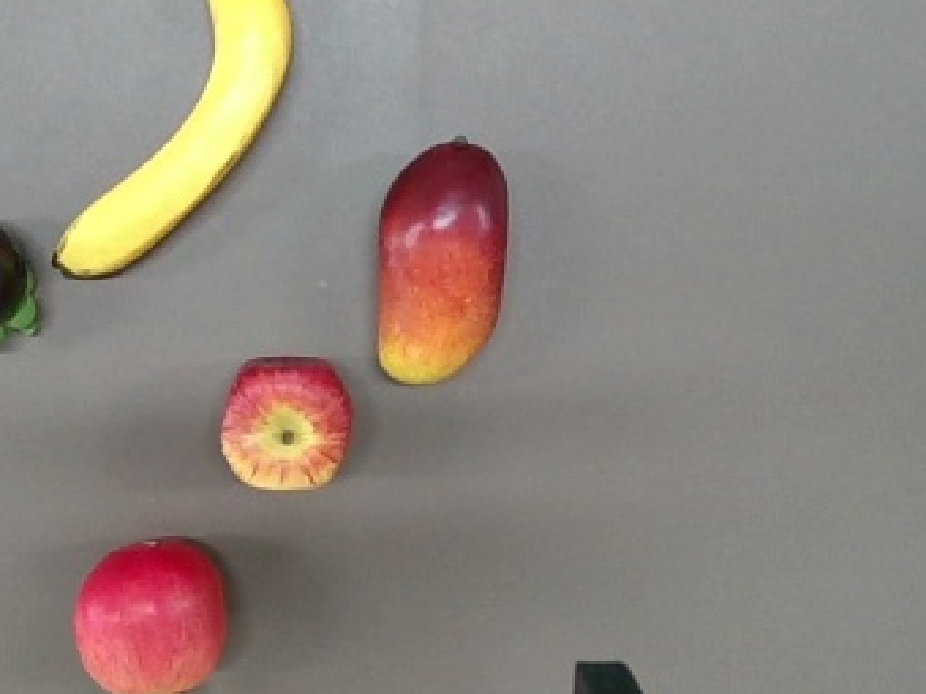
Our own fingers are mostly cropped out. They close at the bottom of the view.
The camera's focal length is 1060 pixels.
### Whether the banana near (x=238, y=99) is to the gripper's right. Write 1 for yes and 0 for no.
0

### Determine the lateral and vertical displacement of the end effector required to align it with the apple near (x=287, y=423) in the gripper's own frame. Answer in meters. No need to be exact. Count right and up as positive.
[-0.01, -0.03]

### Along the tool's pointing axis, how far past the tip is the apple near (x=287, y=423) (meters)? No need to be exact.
0.34

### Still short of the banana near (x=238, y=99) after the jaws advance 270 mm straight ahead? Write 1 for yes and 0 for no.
1

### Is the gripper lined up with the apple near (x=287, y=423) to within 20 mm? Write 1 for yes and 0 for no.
0

